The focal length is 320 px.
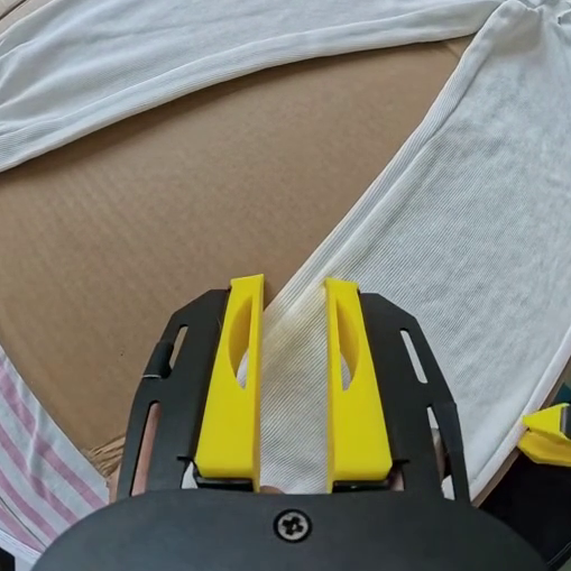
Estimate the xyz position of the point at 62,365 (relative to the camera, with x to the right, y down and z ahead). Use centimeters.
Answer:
(-20.0, 7.2, 23.6)

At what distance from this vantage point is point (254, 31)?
29.0cm

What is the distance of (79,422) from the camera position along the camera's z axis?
232 mm

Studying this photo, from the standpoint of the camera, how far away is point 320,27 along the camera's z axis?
302 millimetres

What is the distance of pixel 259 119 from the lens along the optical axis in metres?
0.284

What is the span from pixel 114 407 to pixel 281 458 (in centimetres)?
14.9

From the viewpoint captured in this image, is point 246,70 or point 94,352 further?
point 246,70

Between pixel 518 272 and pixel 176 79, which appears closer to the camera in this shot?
pixel 176 79

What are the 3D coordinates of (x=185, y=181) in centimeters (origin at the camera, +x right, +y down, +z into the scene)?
(-9.0, -9.4, 26.8)

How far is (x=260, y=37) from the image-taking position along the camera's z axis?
11.41 inches

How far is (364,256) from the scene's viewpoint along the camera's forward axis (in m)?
0.274

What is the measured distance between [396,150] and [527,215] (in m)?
0.193

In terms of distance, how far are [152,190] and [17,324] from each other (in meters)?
0.184

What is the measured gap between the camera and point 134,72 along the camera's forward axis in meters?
0.265

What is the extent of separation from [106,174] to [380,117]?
285mm

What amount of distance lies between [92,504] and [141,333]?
197 millimetres

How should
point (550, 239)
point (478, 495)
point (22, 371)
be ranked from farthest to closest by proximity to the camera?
1. point (550, 239)
2. point (478, 495)
3. point (22, 371)

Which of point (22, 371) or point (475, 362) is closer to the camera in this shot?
point (22, 371)

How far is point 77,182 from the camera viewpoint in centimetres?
25.4

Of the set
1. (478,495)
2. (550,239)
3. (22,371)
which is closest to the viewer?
(22,371)

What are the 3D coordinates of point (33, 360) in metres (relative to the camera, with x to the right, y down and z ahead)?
(-0.234, 0.070, 0.232)

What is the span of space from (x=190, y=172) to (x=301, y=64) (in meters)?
0.177

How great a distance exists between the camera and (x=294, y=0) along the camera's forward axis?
304 mm
